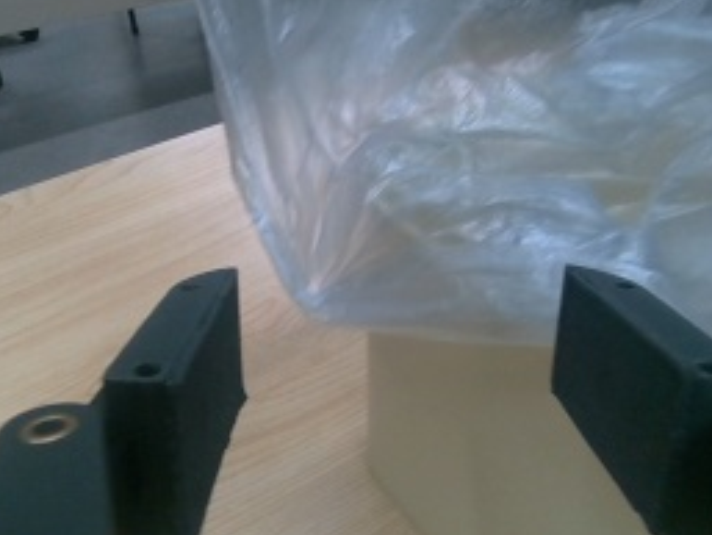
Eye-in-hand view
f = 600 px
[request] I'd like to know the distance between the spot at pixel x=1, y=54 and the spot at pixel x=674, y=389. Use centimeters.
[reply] They're about 222 centimeters apart.
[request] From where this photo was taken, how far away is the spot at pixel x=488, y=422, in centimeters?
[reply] 18 centimeters.
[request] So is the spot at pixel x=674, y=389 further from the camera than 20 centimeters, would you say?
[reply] No
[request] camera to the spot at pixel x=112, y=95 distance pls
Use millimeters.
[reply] Approximately 1701 millimeters.
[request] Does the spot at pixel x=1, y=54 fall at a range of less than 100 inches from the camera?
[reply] Yes
